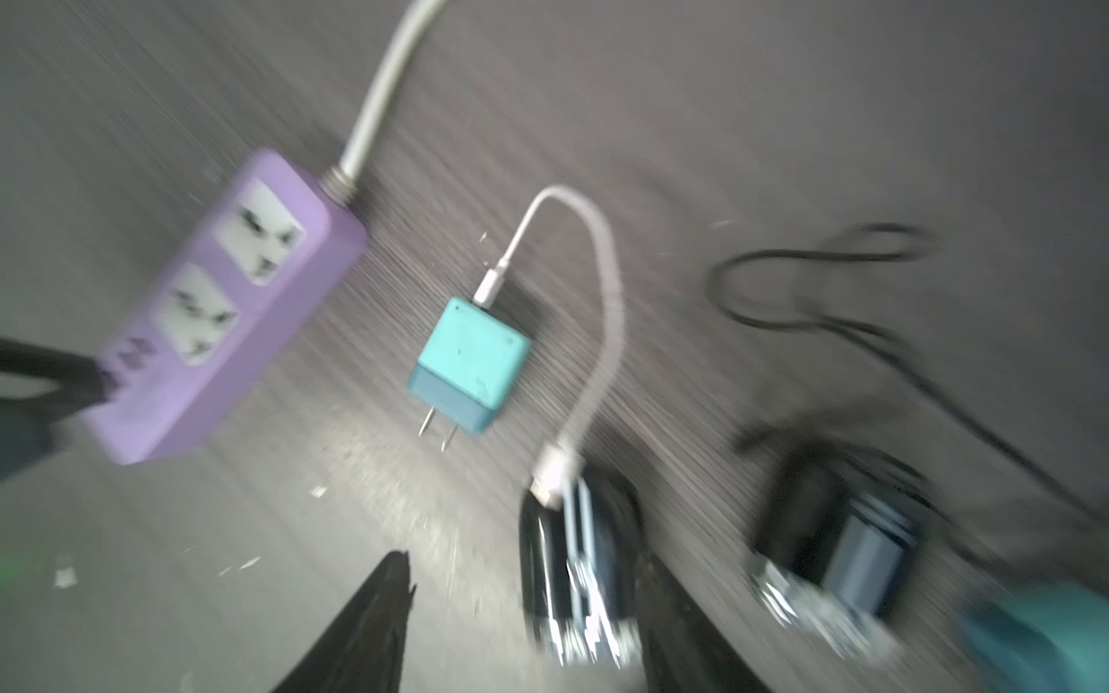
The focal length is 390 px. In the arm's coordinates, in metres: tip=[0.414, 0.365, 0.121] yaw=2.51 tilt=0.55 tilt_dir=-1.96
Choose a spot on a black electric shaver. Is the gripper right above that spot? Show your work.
Black electric shaver: at (576, 558)
Spot straight below the gripper: (562, 495)
Error right in the image ~ 0.006 m
Error up in the image ~ -0.022 m
Image right, in the arm's axes = (cos(yaw), sin(yaw)) = (cos(2.51), sin(2.51)) = (-0.807, 0.590)
Image up, in the arm's axes = (-sin(yaw), cos(yaw)) = (-0.590, -0.807)
Move = error right * image right + error up * image up = 0.006 * (-0.807, 0.590) + (-0.022) * (-0.590, -0.807) = (0.008, 0.021) m
Goal = tip + move = (0.414, 0.365) + (0.008, 0.021) = (0.422, 0.386) m
Distance to move = sqrt(0.008**2 + 0.021**2) = 0.022 m
Lined up (within 0.02 m)? 0.022 >= 0.02, so no
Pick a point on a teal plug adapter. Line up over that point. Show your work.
Teal plug adapter: at (471, 371)
Spot straight below the gripper: (562, 495)
Error right in the image ~ -0.038 m
Error up in the image ~ 0.047 m
Image right, in the arm's axes = (cos(yaw), sin(yaw)) = (cos(2.51), sin(2.51)) = (-0.807, 0.590)
Image up, in the arm's axes = (-sin(yaw), cos(yaw)) = (-0.590, -0.807)
Move = error right * image right + error up * image up = -0.038 * (-0.807, 0.590) + 0.047 * (-0.590, -0.807) = (0.003, -0.060) m
Goal = tip + move = (0.414, 0.365) + (0.003, -0.060) = (0.417, 0.305) m
Distance to move = sqrt(0.003**2 + (-0.060)**2) = 0.060 m
Lined up to begin with (within 0.02 m)? 0.060 >= 0.02, so no
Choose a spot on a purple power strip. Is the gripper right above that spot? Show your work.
Purple power strip: at (227, 306)
Spot straight below the gripper: (562, 495)
Error right in the image ~ -0.157 m
Error up in the image ~ 0.074 m
Image right, in the arm's axes = (cos(yaw), sin(yaw)) = (cos(2.51), sin(2.51)) = (-0.807, 0.590)
Image up, in the arm's axes = (-sin(yaw), cos(yaw)) = (-0.590, -0.807)
Move = error right * image right + error up * image up = -0.157 * (-0.807, 0.590) + 0.074 * (-0.590, -0.807) = (0.083, -0.152) m
Goal = tip + move = (0.414, 0.365) + (0.083, -0.152) = (0.497, 0.213) m
Distance to move = sqrt(0.083**2 + (-0.152)**2) = 0.173 m
Lined up (within 0.02 m)? 0.173 >= 0.02, so no
